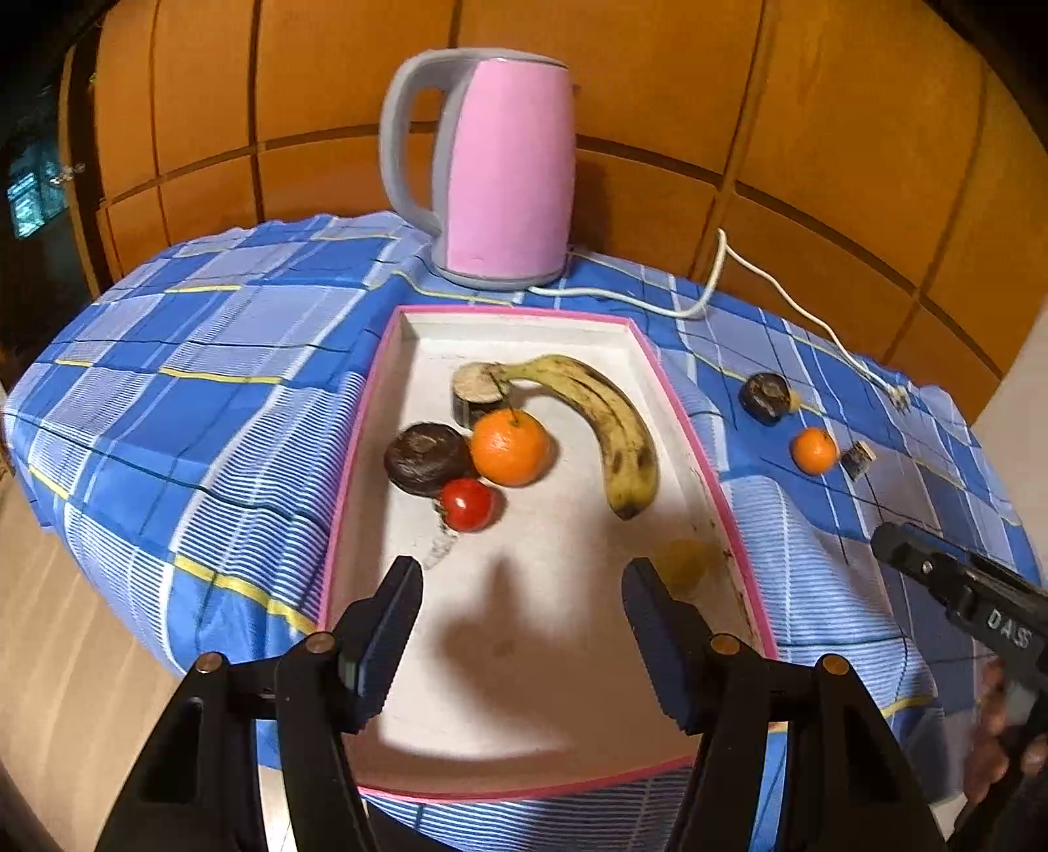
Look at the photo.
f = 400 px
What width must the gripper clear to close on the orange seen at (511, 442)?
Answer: About 1.6 inches across.
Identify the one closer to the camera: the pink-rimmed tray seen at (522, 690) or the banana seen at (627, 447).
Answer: The pink-rimmed tray, I think.
